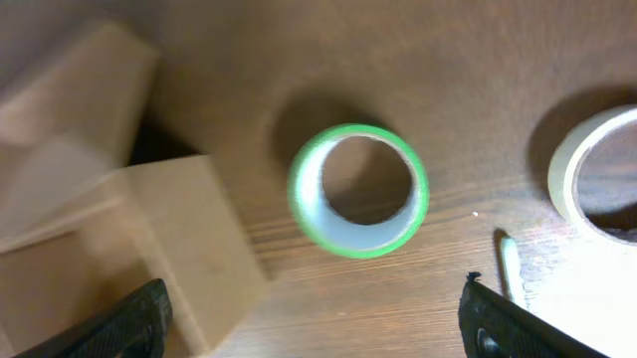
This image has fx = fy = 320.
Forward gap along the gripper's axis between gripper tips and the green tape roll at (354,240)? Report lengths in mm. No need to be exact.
roughly 124 mm
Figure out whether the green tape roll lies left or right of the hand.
right
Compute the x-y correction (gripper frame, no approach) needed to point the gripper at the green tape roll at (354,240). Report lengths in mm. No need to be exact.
28 mm to the right, 68 mm down
